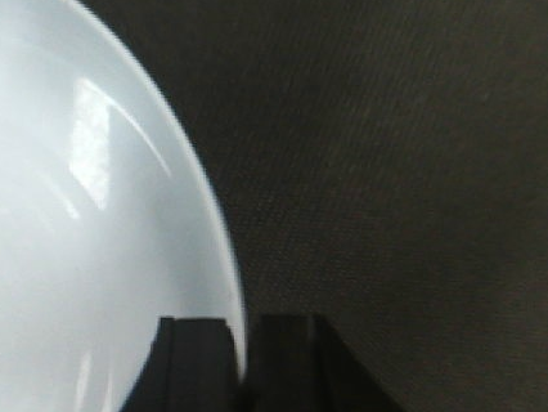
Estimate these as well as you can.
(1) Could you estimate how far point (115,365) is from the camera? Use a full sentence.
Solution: Looking through the camera, point (115,365) is about 15.0 centimetres away.
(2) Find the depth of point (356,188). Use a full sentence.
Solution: Point (356,188) appears at a camera distance of 21.6 centimetres.
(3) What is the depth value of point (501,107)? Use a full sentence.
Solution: The camera is separated from point (501,107) by 22.4 centimetres.
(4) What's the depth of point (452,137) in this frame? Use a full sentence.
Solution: From where the picture was taken, point (452,137) is about 22.1 centimetres away.
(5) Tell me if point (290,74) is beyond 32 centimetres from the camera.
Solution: no
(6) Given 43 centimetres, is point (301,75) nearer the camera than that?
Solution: yes
